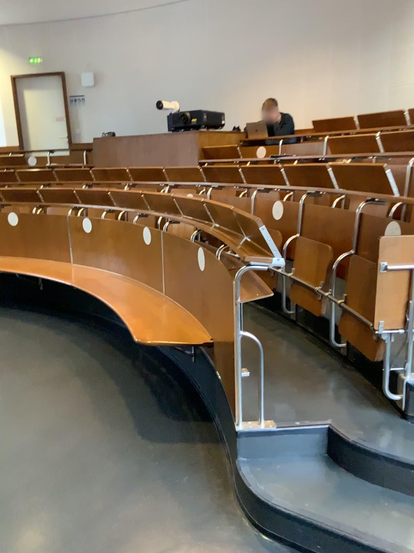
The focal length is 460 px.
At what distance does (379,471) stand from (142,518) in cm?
101

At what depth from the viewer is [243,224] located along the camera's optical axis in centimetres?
251

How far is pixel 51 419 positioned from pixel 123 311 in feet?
2.62

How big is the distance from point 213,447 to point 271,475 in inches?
20.6

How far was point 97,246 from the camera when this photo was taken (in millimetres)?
4402

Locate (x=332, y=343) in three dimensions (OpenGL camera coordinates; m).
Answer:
(0.76, -0.44, -2.75)

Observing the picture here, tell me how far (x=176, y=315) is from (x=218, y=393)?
59 centimetres

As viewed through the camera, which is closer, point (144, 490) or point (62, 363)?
point (144, 490)

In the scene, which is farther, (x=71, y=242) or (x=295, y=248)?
(x=71, y=242)

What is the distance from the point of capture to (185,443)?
2.45 meters

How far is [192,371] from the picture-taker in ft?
9.77

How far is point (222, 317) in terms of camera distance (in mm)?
2393

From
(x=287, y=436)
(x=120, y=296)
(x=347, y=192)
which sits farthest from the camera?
(x=120, y=296)

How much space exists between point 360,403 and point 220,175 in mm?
2672

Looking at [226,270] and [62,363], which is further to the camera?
[62,363]

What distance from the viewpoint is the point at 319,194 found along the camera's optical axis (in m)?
3.03

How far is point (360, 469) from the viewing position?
1907 millimetres

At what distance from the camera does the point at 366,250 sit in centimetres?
253

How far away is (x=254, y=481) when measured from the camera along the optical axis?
1906 mm

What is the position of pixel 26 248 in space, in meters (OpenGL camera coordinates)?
(-1.87, 0.23, -4.75)

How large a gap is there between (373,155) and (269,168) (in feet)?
3.66

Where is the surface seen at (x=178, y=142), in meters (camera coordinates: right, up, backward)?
(-0.28, 1.33, -4.77)

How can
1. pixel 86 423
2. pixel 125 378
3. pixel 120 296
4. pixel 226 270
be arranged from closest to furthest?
1. pixel 226 270
2. pixel 86 423
3. pixel 125 378
4. pixel 120 296
